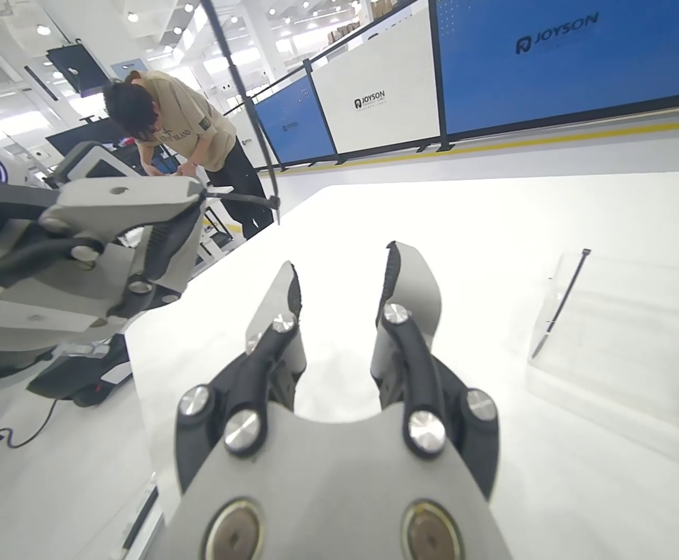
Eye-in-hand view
[INFO] the white worktop located at (478,212) range from camera: 36 cm
[INFO] depth order the surface at (250,12) vs the surface at (461,88) - farther: The surface at (250,12)
[INFO] depth at the surface at (112,377): 137 cm
[INFO] nearest to cam (the surface at (371,285)|the surface at (530,157)): The surface at (371,285)
